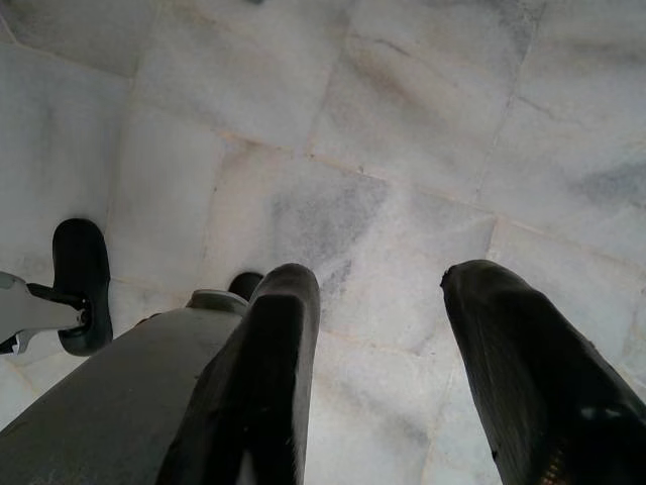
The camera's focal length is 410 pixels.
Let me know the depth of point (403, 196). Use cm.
64.0 centimetres
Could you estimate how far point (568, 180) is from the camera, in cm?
66.2 centimetres
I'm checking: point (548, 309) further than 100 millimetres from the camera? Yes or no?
no
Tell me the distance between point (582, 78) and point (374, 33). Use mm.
354 millimetres
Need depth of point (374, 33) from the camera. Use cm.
63.4 centimetres
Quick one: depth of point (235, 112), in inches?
24.3 inches
